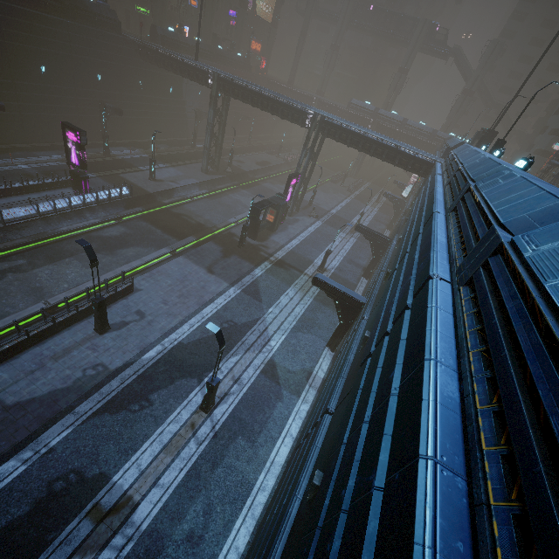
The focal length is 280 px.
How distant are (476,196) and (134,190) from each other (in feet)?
102

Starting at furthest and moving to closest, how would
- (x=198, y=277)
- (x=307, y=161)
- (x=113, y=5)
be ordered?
(x=113, y=5), (x=307, y=161), (x=198, y=277)

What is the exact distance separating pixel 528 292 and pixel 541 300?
1.84 feet

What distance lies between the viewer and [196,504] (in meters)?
11.3

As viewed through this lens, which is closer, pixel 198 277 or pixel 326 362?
pixel 326 362

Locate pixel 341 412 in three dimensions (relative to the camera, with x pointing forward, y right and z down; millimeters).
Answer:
(8227, 1838, 3920)

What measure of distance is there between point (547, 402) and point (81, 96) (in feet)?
152

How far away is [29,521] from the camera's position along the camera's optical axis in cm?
966

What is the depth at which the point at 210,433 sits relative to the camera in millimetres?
13500

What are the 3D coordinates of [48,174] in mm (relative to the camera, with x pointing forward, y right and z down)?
(27422, -22666, -10326)

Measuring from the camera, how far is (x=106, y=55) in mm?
33438

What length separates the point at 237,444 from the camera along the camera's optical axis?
13.5m

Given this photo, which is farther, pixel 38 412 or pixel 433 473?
pixel 38 412

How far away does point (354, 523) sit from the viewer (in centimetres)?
335

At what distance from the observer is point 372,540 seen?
9.53 ft

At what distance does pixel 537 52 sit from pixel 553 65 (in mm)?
4400

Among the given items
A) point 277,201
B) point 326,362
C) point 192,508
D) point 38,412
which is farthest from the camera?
point 277,201

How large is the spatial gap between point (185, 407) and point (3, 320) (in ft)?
36.7

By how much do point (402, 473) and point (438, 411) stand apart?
0.80 meters

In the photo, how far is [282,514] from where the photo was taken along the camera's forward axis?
289 inches

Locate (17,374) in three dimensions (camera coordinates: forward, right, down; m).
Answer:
(13.05, -12.26, 4.43)

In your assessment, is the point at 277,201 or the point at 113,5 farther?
the point at 113,5

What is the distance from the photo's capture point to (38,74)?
2914cm
